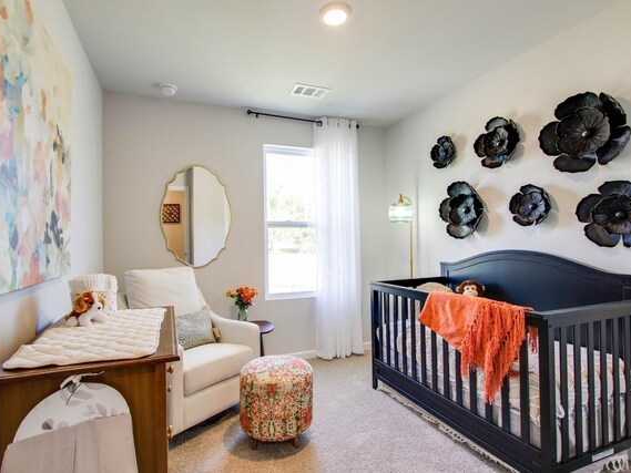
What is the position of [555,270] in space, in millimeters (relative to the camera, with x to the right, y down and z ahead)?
(1516, 218, 2286)

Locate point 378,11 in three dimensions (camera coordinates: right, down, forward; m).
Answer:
(0.36, -1.28, 2.04)

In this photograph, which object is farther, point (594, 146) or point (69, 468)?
point (594, 146)

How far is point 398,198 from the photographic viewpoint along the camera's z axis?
147 inches

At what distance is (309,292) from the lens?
12.3 ft

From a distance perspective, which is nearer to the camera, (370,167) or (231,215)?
(231,215)

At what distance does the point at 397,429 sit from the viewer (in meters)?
2.26

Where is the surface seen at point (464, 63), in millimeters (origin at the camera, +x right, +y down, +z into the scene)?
(1100, -1282, 2665)

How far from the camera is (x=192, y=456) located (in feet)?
6.49

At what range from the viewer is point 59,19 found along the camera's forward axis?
1826 mm

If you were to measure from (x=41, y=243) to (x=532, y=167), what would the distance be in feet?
9.39

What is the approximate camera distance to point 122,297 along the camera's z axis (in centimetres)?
266

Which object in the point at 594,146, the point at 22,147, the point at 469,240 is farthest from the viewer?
the point at 469,240

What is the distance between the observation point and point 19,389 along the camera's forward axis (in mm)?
1008

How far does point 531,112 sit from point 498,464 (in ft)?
7.21

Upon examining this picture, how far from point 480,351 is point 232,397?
5.19 ft

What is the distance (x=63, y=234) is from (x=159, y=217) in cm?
137

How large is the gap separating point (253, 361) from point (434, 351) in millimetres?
1139

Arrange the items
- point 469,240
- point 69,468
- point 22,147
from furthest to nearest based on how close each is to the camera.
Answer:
point 469,240
point 22,147
point 69,468

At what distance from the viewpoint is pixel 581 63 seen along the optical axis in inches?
85.8

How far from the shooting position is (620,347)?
191 centimetres

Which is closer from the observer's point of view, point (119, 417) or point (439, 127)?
point (119, 417)

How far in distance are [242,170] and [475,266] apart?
2.25 m
